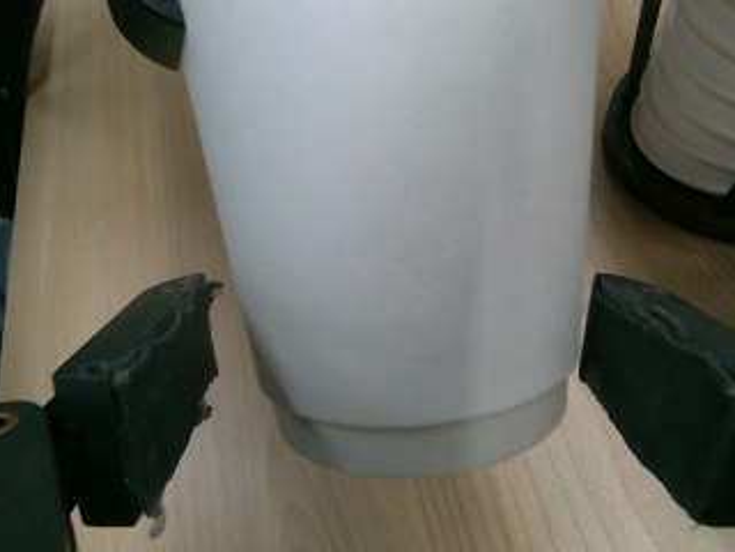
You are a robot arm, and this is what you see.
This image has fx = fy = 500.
- point <412, 304> depth (from camera) (mm): 66
- point <621, 488> ↔ point <412, 304> distance (mm): 141
- point <198, 265> range from camera (mm): 235
- direct distance point <428, 353>–point <396, 486> (mm): 126
- point <621, 488> distance from lens (mm): 164
